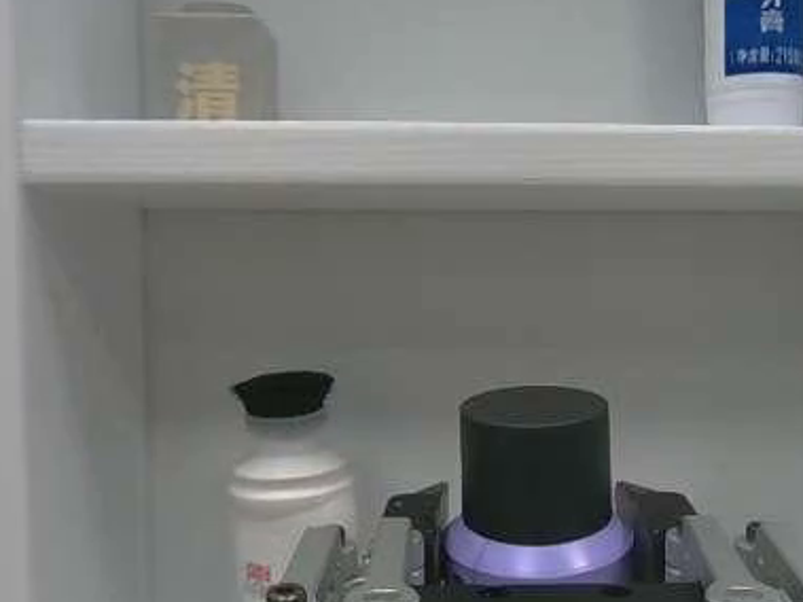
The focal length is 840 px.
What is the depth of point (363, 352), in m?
0.326
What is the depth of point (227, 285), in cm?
32.0
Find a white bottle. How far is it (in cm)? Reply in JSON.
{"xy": [293, 484], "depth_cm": 25.8}
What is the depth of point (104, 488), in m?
0.279
